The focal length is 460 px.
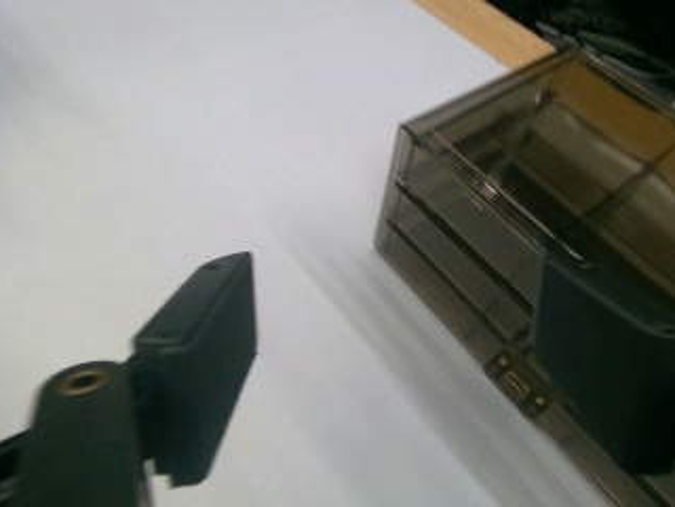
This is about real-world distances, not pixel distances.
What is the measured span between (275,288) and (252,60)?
0.741ft

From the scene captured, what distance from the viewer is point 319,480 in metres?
0.22

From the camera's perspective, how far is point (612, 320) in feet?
0.24

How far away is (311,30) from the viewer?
0.43 meters

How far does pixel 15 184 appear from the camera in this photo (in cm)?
31.1

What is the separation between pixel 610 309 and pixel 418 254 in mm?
184

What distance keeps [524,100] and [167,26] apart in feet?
1.08

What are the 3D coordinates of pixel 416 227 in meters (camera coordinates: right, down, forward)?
(0.043, -0.014, 0.245)

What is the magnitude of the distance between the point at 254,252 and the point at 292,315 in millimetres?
50

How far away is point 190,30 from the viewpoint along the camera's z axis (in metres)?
0.42

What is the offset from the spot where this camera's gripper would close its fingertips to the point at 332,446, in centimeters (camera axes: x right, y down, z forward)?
(-1.6, 9.0, 11.8)

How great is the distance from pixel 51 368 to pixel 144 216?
104 mm

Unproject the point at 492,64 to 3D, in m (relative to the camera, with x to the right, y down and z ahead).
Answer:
(0.143, -0.174, 0.414)

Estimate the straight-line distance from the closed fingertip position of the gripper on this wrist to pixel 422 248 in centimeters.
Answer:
14.2

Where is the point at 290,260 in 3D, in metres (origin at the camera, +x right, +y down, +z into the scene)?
(-0.029, 0.005, 0.289)

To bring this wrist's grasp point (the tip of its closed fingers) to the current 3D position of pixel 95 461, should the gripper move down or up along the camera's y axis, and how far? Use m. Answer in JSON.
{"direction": "down", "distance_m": 0.016}

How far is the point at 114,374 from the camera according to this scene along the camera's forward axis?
6.6 centimetres

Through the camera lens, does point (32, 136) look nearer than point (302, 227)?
No

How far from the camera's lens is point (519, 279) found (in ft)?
0.65

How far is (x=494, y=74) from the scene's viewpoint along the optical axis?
0.41 metres

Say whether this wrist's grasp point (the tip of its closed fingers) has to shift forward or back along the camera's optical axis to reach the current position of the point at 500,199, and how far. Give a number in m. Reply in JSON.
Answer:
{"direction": "forward", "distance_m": 0.079}

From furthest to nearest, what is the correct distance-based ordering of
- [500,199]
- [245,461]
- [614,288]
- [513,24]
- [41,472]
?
1. [513,24]
2. [245,461]
3. [500,199]
4. [614,288]
5. [41,472]

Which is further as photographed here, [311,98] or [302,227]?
[311,98]

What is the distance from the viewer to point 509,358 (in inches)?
9.06

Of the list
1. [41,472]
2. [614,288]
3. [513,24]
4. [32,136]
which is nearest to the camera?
[41,472]

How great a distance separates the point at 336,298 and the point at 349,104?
0.582 ft

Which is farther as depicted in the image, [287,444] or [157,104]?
[157,104]
